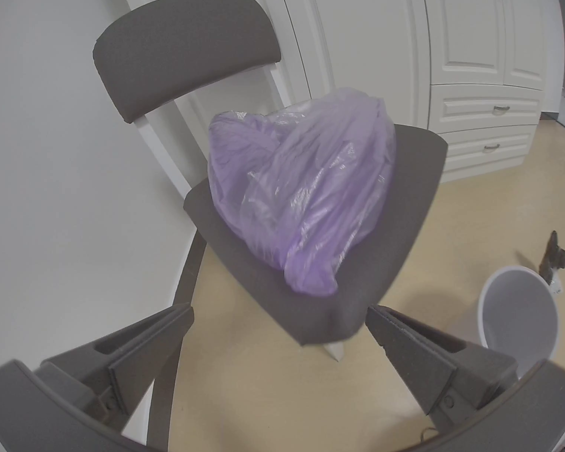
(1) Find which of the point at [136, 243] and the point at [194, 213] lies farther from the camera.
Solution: point at [136, 243]
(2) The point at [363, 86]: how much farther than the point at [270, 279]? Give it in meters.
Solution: 0.276
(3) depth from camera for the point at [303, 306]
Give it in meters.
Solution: 0.151
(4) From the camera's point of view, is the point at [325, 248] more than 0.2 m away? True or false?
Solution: False.
